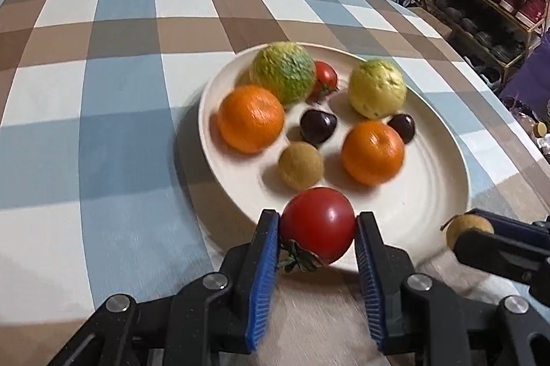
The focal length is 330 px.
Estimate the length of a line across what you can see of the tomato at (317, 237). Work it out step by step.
True size ~ 3.1 cm
Edges: (317, 187), (317, 267)
Size in pixels = 267 - 187 = 80 px
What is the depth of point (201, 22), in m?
0.296
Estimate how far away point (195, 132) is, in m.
0.205
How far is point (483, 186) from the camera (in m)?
0.276
